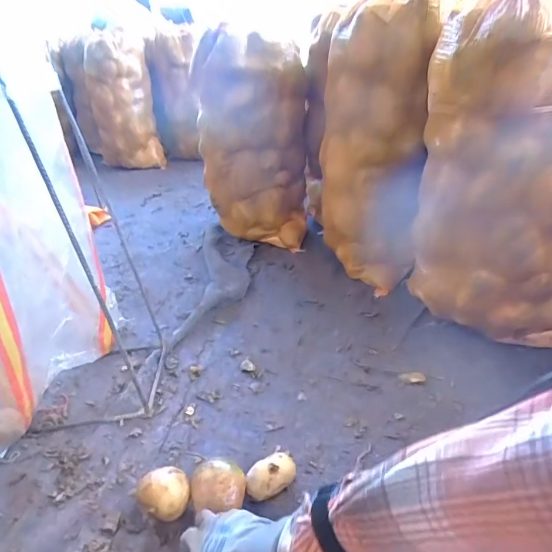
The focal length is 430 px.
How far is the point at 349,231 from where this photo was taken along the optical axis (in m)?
1.095

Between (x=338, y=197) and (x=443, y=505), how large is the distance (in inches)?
32.91

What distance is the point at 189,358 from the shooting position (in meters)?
0.859

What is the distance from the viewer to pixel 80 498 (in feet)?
2.015

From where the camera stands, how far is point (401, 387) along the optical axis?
0.755 m

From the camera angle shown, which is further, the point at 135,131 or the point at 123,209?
the point at 135,131

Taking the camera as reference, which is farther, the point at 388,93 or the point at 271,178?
the point at 271,178

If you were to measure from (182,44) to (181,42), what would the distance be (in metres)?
0.011

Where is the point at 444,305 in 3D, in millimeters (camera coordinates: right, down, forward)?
(330, 58, 840)

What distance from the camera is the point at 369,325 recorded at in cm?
91.2

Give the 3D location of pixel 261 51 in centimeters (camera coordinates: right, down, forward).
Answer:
(-3.8, -60.0, 114.5)

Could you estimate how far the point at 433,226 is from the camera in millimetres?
824

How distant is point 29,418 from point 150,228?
930mm

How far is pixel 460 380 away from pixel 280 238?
685mm

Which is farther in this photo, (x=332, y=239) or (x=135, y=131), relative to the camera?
(x=135, y=131)

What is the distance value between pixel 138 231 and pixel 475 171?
1.119m

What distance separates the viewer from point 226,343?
0.890 m

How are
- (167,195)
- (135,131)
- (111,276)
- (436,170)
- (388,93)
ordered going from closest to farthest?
1. (436,170)
2. (388,93)
3. (111,276)
4. (167,195)
5. (135,131)

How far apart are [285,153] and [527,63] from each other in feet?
2.470

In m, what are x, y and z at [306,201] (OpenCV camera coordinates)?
(0.111, -0.270, 1.546)

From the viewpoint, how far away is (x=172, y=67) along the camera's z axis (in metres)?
2.084

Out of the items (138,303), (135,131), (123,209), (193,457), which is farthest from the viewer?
(135,131)

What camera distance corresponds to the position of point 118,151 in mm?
2193
